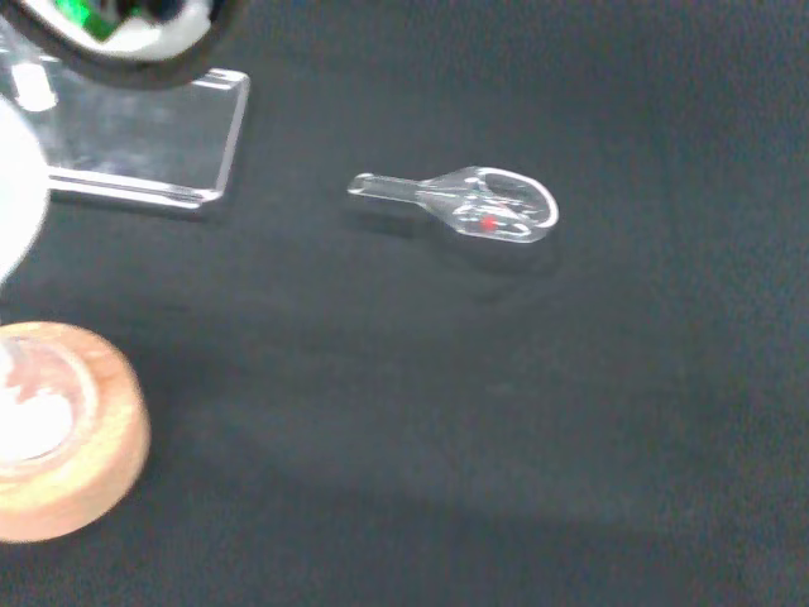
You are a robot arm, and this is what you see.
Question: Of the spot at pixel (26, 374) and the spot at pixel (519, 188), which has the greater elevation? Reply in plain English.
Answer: The spot at pixel (26, 374) is higher.

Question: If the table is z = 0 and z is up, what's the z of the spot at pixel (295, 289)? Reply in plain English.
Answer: It's 0.0 cm up.

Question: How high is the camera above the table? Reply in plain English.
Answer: The camera is at 30.4 cm.

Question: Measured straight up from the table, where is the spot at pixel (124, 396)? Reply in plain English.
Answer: Its height is 3.0 cm.

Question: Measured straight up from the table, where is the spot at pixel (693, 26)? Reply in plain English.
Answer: It's 0.0 cm up.

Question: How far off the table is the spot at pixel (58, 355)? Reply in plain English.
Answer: Its height is 4.6 cm.

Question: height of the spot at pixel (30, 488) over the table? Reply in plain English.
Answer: Its height is 3.0 cm.

